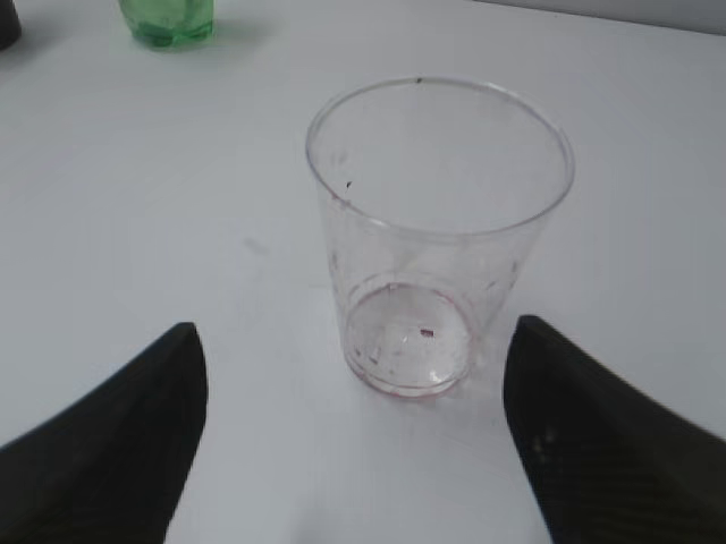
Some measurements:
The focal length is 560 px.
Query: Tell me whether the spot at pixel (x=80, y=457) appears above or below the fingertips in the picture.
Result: Below.
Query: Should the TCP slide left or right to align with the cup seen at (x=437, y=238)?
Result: Right.
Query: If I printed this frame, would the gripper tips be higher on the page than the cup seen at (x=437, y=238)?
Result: No.
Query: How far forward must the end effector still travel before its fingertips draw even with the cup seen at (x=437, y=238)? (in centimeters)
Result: 2.0 cm.
